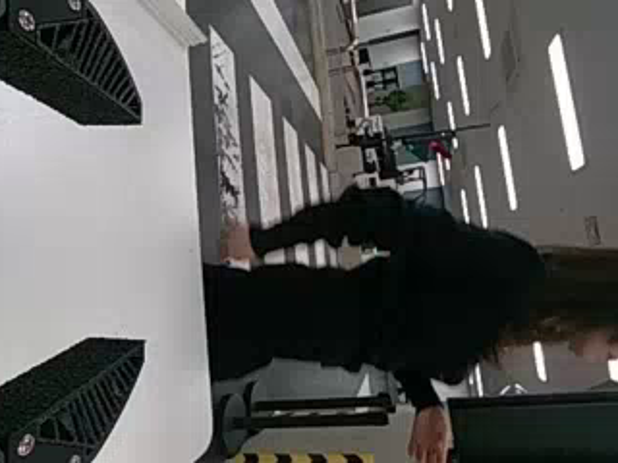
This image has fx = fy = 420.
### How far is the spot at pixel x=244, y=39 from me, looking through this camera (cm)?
350.9

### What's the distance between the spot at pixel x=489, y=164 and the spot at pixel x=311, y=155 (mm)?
3573

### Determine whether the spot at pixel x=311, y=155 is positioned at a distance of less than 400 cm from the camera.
No.

